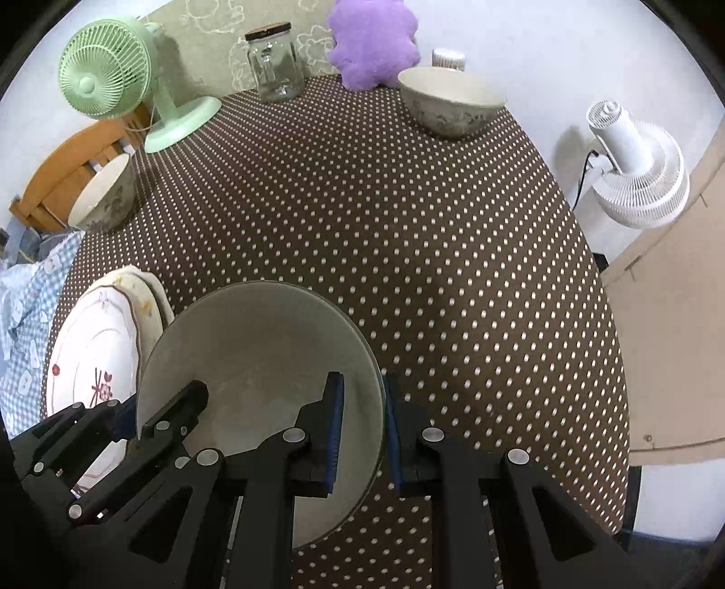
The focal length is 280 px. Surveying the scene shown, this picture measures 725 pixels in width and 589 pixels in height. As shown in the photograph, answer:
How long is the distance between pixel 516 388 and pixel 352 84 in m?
0.453

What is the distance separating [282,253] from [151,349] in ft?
0.423

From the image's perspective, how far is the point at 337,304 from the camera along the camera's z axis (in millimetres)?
202

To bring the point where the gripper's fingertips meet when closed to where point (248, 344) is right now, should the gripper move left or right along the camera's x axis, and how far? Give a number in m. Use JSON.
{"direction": "left", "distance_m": 0.061}

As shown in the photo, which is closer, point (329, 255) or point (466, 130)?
point (329, 255)

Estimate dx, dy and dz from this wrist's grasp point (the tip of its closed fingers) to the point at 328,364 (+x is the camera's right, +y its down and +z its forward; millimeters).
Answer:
(-16, -10, 2)

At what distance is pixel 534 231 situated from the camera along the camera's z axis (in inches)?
8.64

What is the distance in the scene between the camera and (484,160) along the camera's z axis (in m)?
0.261

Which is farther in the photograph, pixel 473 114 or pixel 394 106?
pixel 394 106

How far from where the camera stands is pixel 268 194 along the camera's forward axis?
0.833ft

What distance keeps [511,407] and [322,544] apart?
0.524ft

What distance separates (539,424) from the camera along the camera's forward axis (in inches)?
6.17

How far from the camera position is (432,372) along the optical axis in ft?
0.594

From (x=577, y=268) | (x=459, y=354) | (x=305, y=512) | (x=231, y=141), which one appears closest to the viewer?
(x=305, y=512)

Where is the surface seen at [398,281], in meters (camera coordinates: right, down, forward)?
(0.029, -0.021, 0.207)

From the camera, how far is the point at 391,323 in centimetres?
19.4

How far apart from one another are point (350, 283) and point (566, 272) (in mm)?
195

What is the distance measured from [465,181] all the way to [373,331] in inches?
7.24

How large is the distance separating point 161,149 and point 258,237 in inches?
13.93

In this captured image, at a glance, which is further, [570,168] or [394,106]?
[570,168]

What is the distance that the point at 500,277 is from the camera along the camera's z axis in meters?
0.203

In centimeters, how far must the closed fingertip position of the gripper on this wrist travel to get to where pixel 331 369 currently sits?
1.7

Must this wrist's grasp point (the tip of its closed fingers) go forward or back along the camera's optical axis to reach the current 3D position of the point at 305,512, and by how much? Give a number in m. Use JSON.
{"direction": "back", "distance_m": 0.035}

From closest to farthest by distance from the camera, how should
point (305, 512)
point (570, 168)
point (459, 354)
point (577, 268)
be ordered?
1. point (305, 512)
2. point (459, 354)
3. point (577, 268)
4. point (570, 168)

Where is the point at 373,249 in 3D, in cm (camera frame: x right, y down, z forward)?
(1.0, -4.8, 21.9)

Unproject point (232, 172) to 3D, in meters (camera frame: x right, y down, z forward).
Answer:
(-0.151, -0.161, 0.276)

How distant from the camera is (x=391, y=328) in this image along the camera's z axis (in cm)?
19.2
